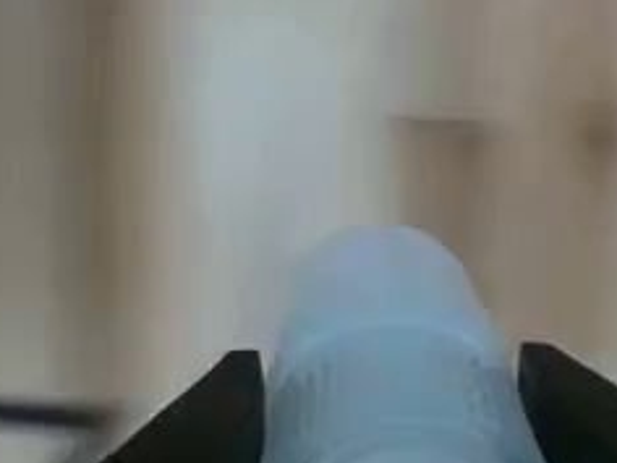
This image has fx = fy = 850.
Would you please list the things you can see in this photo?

I can see a pale-blue bottle-like object, two dark gripper fingers, a dark bar-like shape at the left edge and a blurry beige and whitish background.

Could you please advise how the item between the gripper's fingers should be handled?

Hold it with gentle, steady pressure so that it neither slips nor gets squashed.

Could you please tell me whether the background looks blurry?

Yes, the background looks blurry.

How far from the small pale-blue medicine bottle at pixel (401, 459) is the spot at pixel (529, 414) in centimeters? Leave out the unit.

1.5

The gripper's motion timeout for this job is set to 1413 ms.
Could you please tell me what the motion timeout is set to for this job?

The motion timeout is set to 1413 ms.

